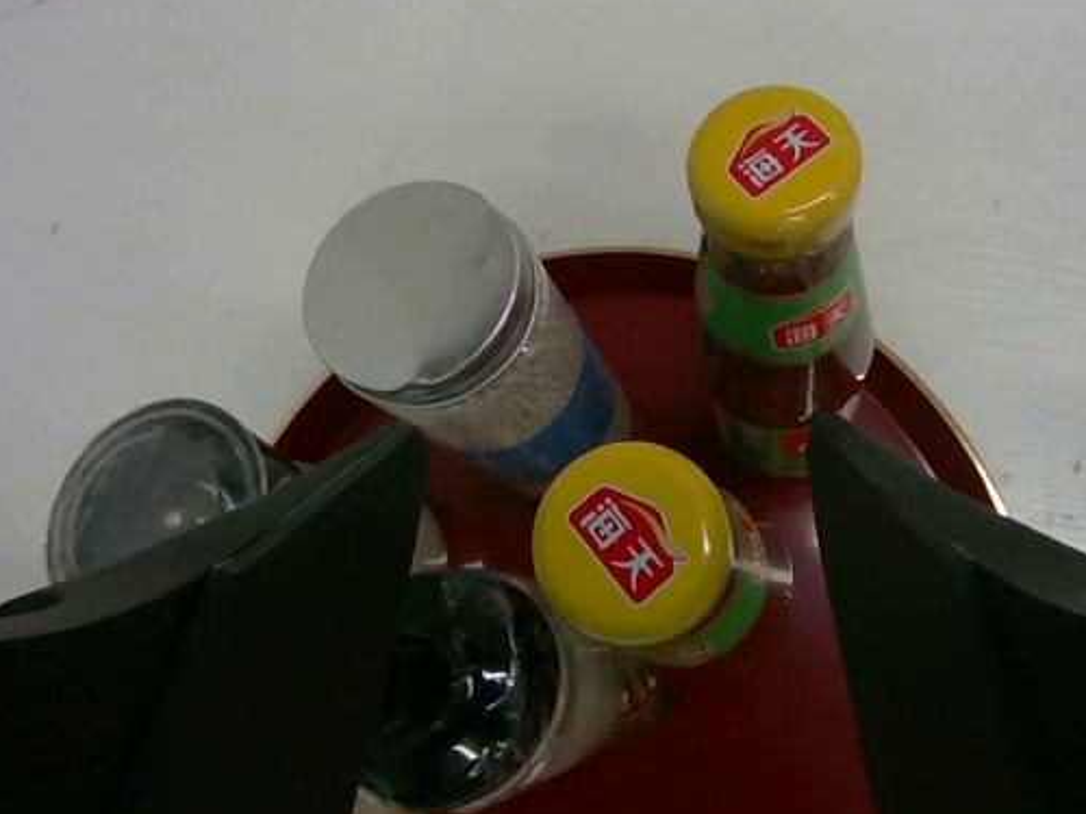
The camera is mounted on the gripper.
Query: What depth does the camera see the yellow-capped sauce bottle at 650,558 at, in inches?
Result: 5.4 inches.
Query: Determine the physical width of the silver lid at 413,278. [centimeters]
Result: 5.5 centimeters.
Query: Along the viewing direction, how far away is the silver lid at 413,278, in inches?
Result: 8.2 inches.
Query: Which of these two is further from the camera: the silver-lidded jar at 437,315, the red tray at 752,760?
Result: The red tray.
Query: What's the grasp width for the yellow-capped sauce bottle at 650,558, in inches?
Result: 1.2 inches.
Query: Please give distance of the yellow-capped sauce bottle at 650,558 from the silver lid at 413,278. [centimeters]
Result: 10.4 centimeters.
